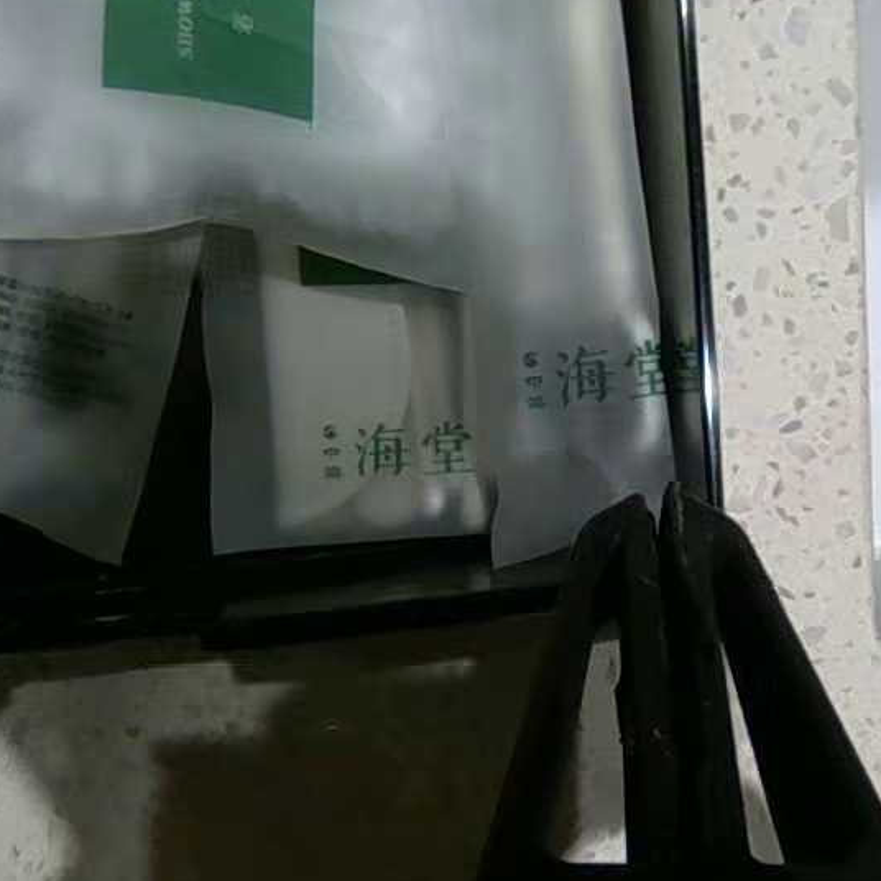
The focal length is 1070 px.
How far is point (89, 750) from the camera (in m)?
0.205
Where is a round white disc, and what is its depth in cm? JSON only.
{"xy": [332, 401], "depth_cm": 18.0}
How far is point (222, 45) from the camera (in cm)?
14.8
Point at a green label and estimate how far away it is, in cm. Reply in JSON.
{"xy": [207, 84], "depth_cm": 14.9}
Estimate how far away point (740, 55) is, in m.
0.204
